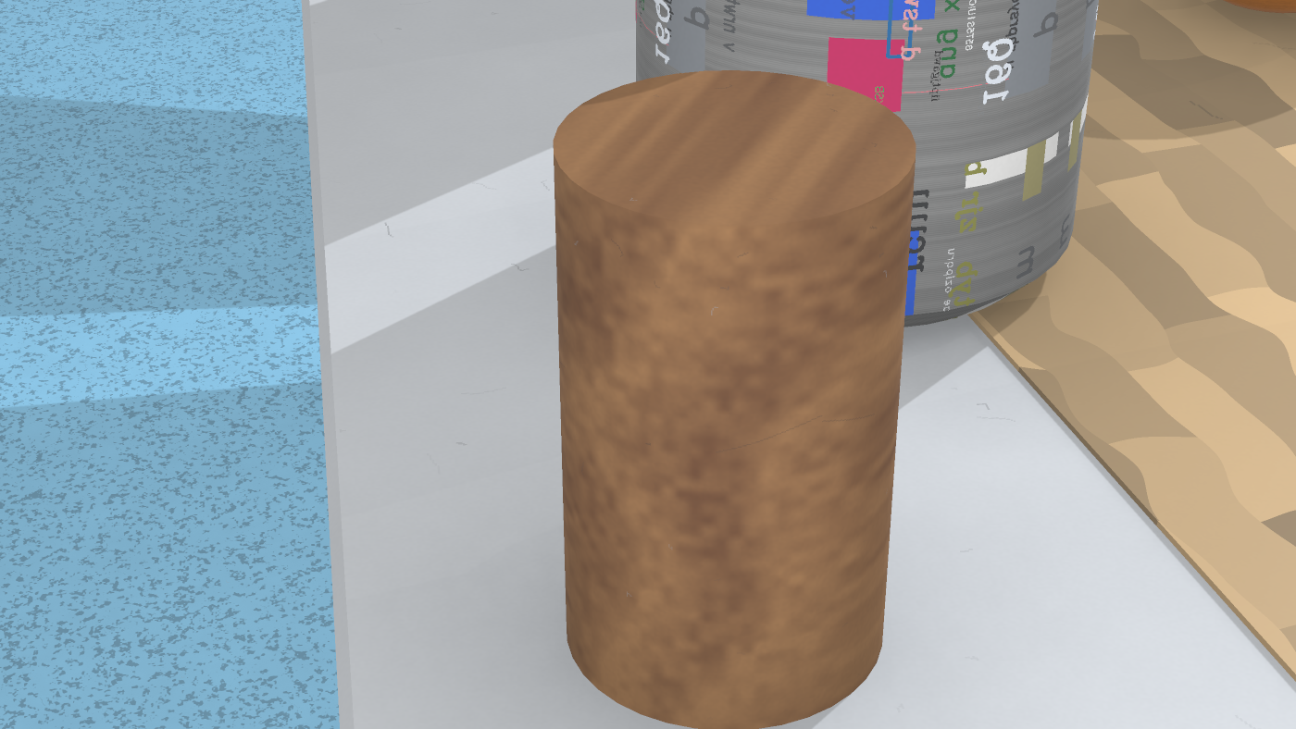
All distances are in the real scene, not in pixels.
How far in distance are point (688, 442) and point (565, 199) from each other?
3.4cm

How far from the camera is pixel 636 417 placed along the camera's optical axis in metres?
0.27

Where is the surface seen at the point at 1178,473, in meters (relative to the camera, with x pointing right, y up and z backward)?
(0.085, -0.017, -0.344)

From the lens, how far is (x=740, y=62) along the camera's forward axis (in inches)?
14.13

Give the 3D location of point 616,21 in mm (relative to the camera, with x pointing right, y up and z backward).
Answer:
(-7, 82, -512)

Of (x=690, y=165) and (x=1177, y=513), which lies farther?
(x=1177, y=513)

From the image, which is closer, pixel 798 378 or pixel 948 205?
pixel 798 378

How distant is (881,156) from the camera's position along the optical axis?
0.27m

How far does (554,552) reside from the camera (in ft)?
1.08

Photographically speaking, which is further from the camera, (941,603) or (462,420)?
(462,420)

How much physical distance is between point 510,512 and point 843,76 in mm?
90

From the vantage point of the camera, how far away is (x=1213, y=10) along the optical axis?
51.4cm

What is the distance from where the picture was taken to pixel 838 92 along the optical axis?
0.936ft

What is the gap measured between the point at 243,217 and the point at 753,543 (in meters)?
1.77

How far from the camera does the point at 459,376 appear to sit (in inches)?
14.66

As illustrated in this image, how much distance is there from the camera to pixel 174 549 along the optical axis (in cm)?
154.9
